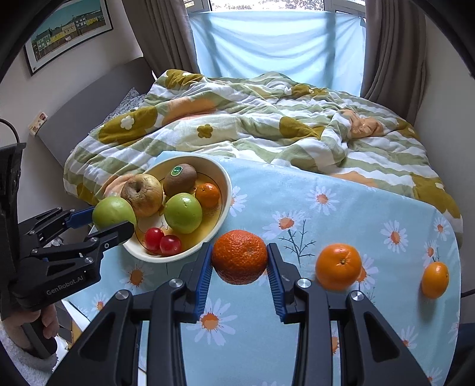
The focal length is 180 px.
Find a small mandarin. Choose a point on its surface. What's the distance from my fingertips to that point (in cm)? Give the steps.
Where the fingertips would meet: at (239, 253), depth ~ 12.9 cm
Small mandarin: at (208, 194), depth ~ 26.0 cm
Ahead = object depth - fingertip depth = 26.0 - 12.9 = 13.1 cm
Right of the fingertips ~ -4.3 cm
Down from the fingertips ~ -4.8 cm
Straight-line distance = sqrt(ahead**2 + right**2 + down**2) = sqrt(13.1**2 + (-4.3)**2 + (-4.8)**2) = 14.6 cm
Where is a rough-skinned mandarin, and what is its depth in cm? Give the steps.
Position in the image: (240, 257)
Opposite edges: (211, 257), (267, 257)
Apparent size = 267 - 211 = 56 px
Actual size ~ 3.4 cm
Depth = focal length * actual size / apparent size = 180 * 3.4 / 56 = 10.9 cm
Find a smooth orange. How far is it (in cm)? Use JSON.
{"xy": [338, 266], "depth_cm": 16.9}
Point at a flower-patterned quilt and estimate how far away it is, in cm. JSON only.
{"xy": [252, 125], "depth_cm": 66.9}
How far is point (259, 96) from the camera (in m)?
0.785
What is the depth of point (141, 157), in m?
0.681
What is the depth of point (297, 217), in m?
0.259
